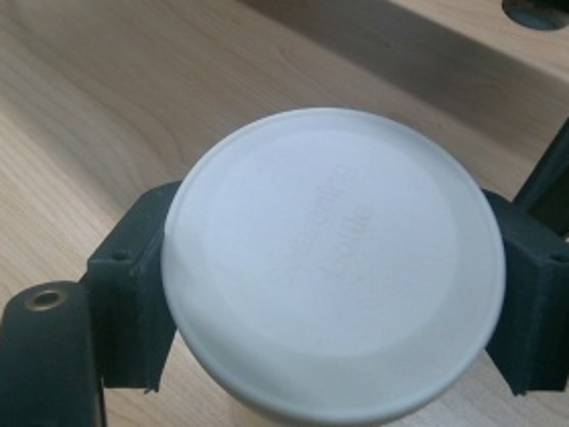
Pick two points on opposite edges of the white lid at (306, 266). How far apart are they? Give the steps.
Actual size ≈ 6.5 cm
Endpoints: (163, 266), (502, 266)
Apparent size = 502 - 163 = 339 px
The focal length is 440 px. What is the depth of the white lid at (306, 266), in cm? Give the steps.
Distance = focal length * actual size / apparent size = 440 * 6.5 / 339 = 8.4 cm
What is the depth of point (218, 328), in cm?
8.0
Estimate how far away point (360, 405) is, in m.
0.07
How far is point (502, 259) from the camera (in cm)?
8.4
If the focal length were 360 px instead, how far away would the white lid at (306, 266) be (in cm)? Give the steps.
Distance = focal length * actual size / apparent size = 360 * 6.5 / 339 = 6.9 cm
